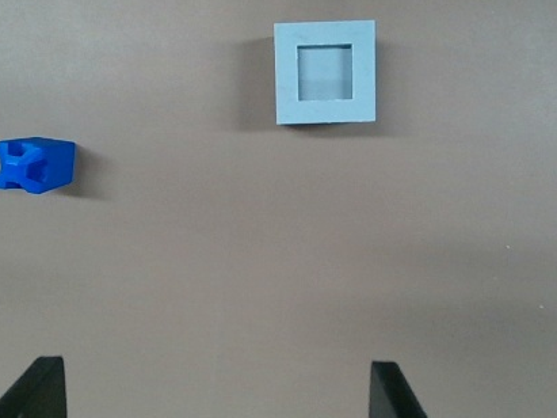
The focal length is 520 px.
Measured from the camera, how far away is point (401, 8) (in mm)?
533

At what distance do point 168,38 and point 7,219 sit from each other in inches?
10.43

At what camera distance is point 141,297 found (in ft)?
1.902

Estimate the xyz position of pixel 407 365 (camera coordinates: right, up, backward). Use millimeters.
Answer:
(143, -174, -597)

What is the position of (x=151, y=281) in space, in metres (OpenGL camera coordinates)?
(-0.141, -0.080, -0.577)

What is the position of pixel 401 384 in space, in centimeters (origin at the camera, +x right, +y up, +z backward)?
(3.0, -4.3, -13.2)

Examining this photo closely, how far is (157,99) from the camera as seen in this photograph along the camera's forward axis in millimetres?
544

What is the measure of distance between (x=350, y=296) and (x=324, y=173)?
0.139m

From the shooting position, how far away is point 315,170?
559 millimetres

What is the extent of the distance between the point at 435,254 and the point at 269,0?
1.062 feet

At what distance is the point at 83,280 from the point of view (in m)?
0.575

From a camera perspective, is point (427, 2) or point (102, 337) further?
point (102, 337)

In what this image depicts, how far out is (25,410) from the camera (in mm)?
115

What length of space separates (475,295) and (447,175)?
0.447ft

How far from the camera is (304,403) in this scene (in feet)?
1.978

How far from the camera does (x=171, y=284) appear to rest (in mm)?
578

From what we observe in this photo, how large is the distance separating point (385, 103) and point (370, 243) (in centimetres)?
15.1

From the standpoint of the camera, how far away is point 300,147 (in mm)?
555

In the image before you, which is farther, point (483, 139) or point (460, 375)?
point (460, 375)

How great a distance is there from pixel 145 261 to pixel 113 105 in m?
0.173
